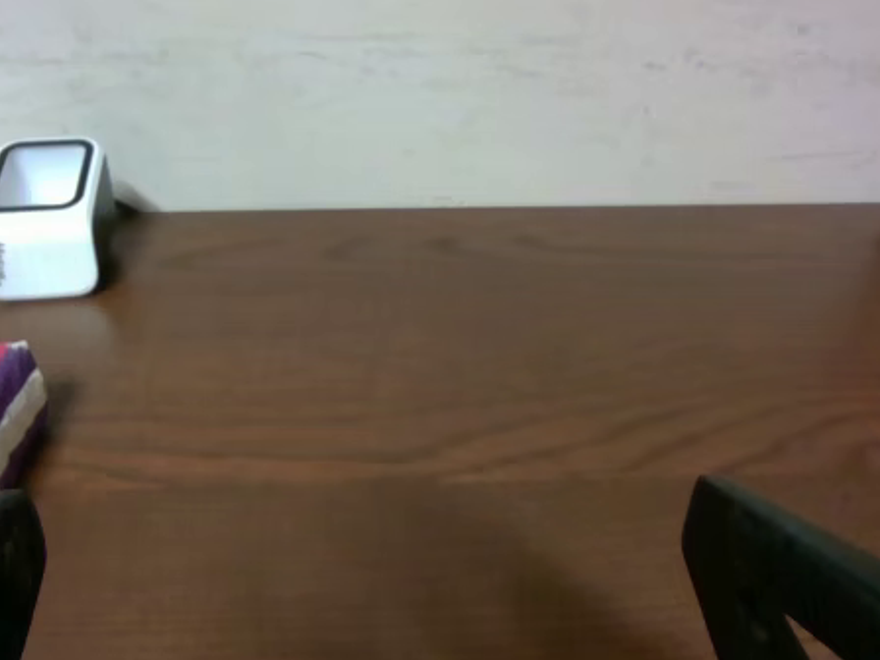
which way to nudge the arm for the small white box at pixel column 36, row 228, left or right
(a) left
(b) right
(a) left
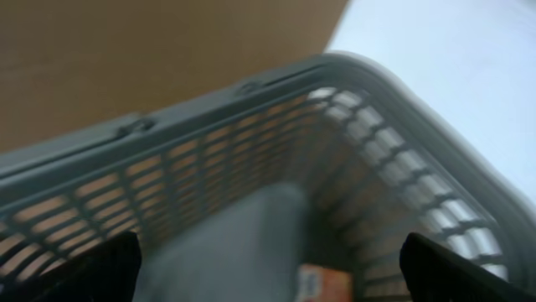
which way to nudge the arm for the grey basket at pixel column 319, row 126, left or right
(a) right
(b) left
(a) right
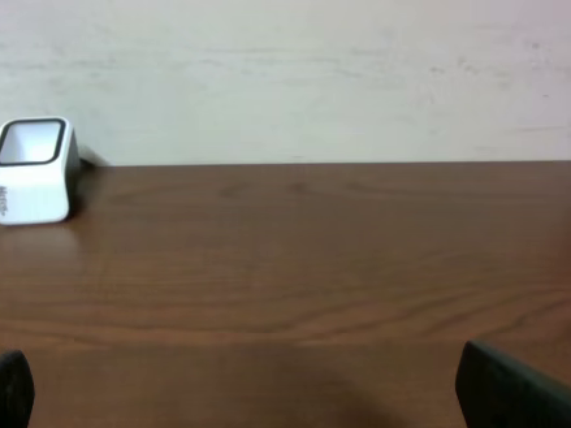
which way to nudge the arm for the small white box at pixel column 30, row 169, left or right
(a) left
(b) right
(a) left
